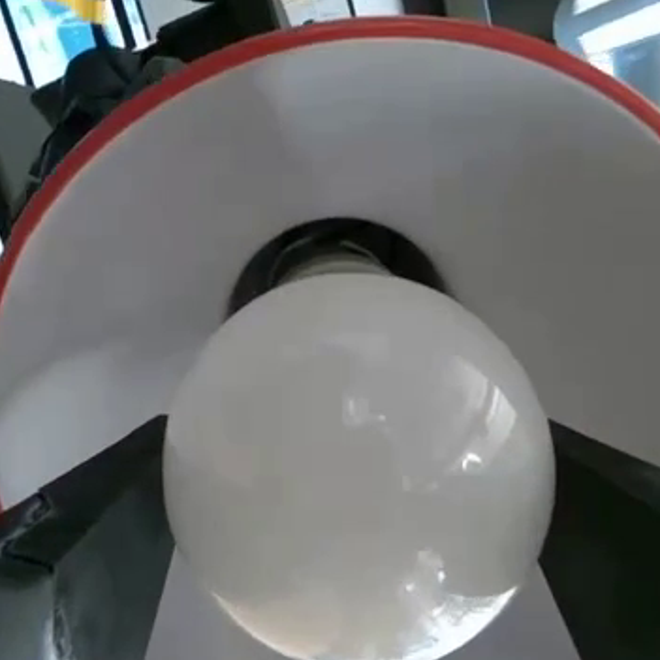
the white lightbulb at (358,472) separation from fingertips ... 0.030 meters
